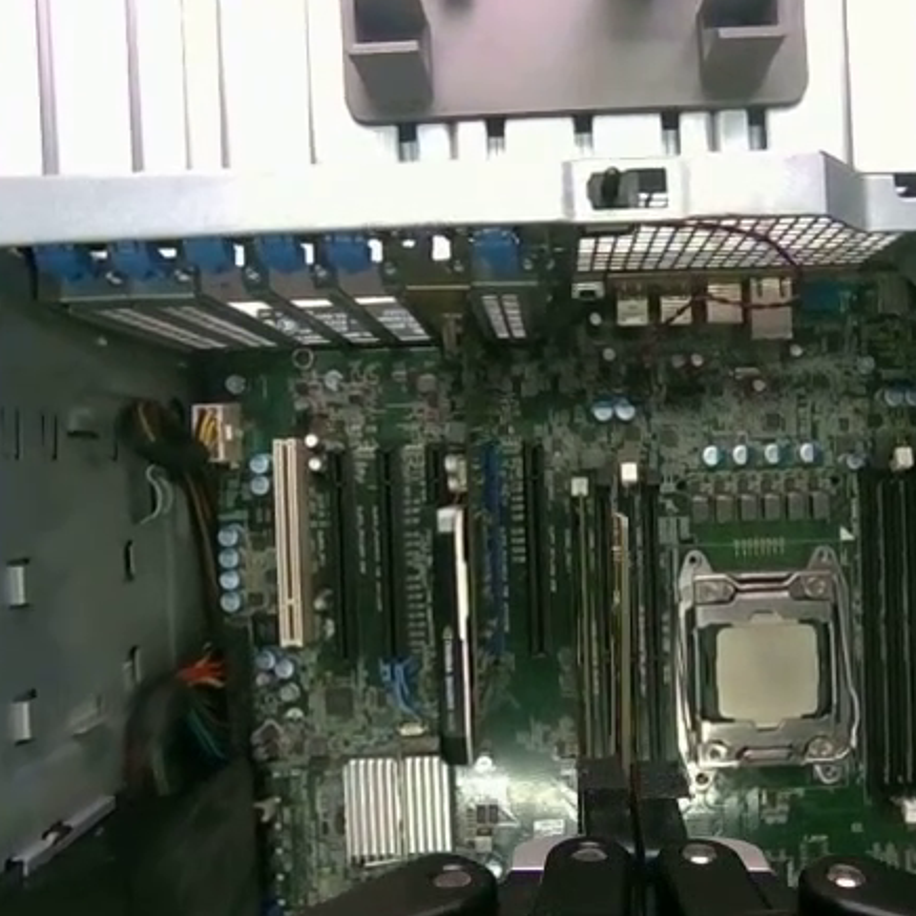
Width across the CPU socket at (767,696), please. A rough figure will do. 8 centimeters.
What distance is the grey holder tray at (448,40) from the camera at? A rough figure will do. 37 centimeters.
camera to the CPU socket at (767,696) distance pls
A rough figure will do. 35 centimeters.
